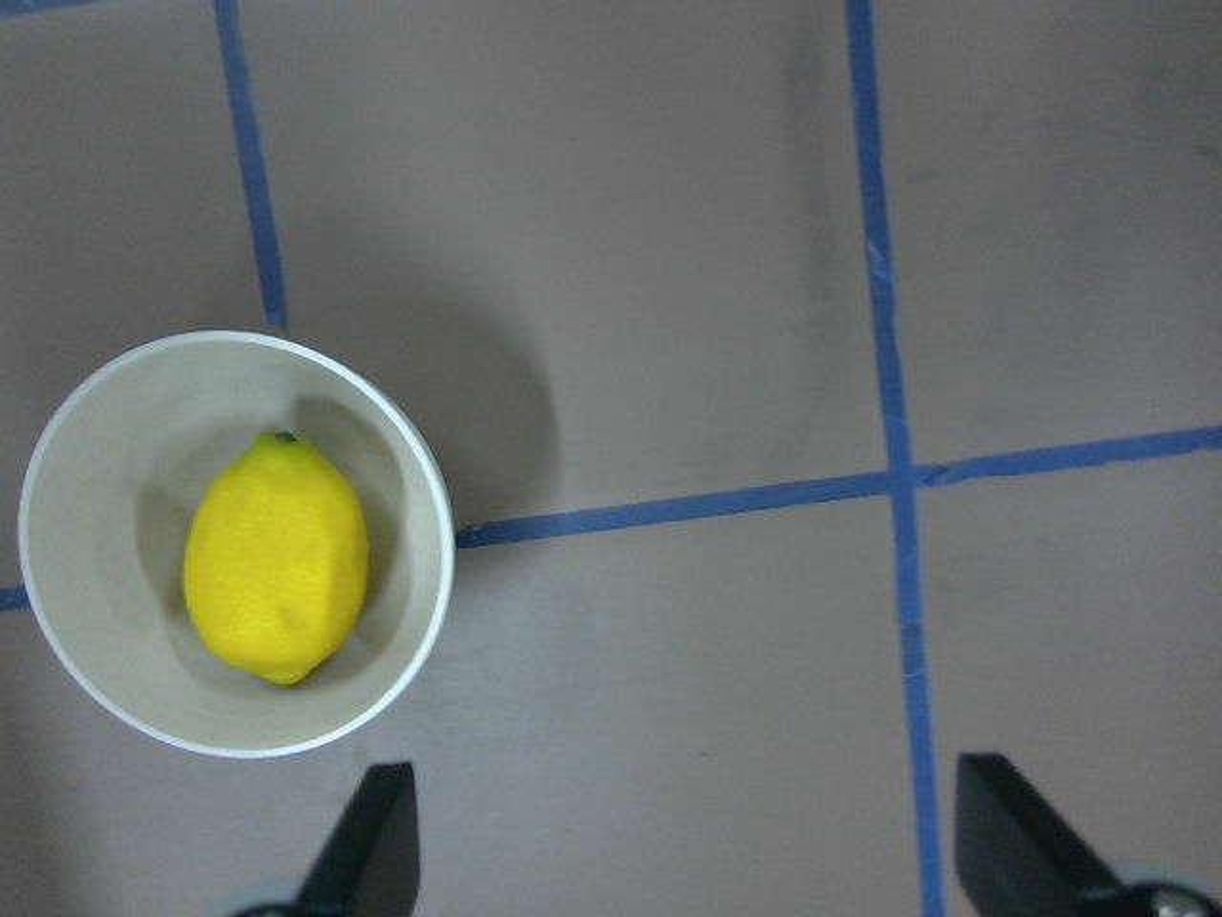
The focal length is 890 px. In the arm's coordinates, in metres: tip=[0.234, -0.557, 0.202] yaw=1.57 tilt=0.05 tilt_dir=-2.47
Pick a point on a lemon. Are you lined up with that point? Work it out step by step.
Lemon: at (277, 543)
Going straight down, the gripper lands at: (660, 559)
Error right in the picture ≈ -0.137 m
Error up in the picture ≈ 0.019 m
Picture right, in the arm's axes = (cos(yaw), sin(yaw)) = (cos(1.57), sin(1.57)) = (0.001, 1.000)
Picture up, in the arm's axes = (-sin(yaw), cos(yaw)) = (-1.000, 0.001)
Move = error right × picture right + error up × picture up = -0.137 × (0.001, 1.000) + 0.019 × (-1.000, 0.001) = (-0.019, -0.137) m
Target = tip + move = (0.234, -0.557) + (-0.019, -0.137) = (0.215, -0.694) m
Distance to move = √((-0.019)² + (-0.137)²) = 0.138 m
Lined up (within 0.02 m)? 0.138 ≥ 0.02, so no
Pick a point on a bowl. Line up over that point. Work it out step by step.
Bowl: at (128, 453)
Going straight down, the gripper lands at: (660, 559)
Error right in the picture ≈ -0.199 m
Error up in the picture ≈ 0.051 m
Picture right, in the arm's axes = (cos(yaw), sin(yaw)) = (cos(1.57), sin(1.57)) = (0.001, 1.000)
Picture up, in the arm's axes = (-sin(yaw), cos(yaw)) = (-1.000, 0.001)
Move = error right × picture right + error up × picture up = -0.199 × (0.001, 1.000) + 0.051 × (-1.000, 0.001) = (-0.051, -0.199) m
Target = tip + move = (0.234, -0.557) + (-0.051, -0.199) = (0.183, -0.756) m
Distance to move = √((-0.051)² + (-0.199)²) = 0.205 m
Lined up before moving (within 0.02 m)? 0.205 ≥ 0.02, so no
